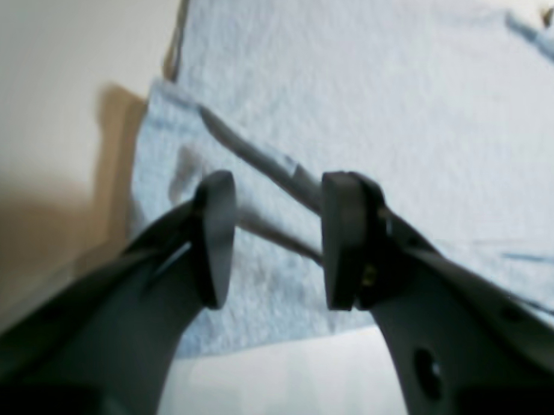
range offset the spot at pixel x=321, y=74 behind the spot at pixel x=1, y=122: 6.9 cm
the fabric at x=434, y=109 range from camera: 27.0 cm
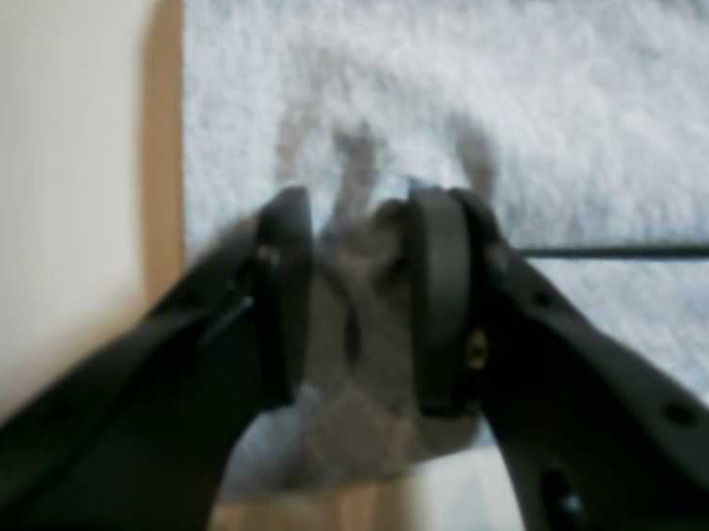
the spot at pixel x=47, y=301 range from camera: 13.6 cm
